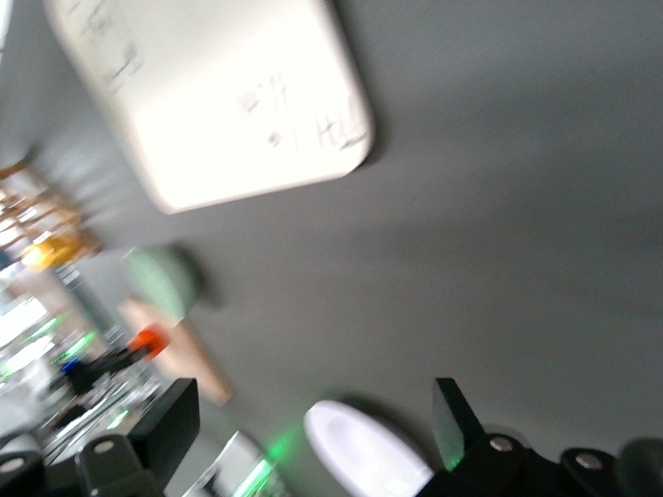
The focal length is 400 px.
Prompt: As seen in the photo, which lies farther from the camera: pixel (361, 57) or pixel (319, 339)?
Response: pixel (319, 339)

Prompt: Please tell me the depth of pixel (392, 106) as seen from the camera. Measure in millimeters.
Response: about 258mm

Prompt: What's the range from the camera to pixel (15, 89), in millimeters?
Response: about 726mm

Prompt: Which has the larger depth value, pixel (455, 275) or pixel (210, 114)?
Response: pixel (210, 114)

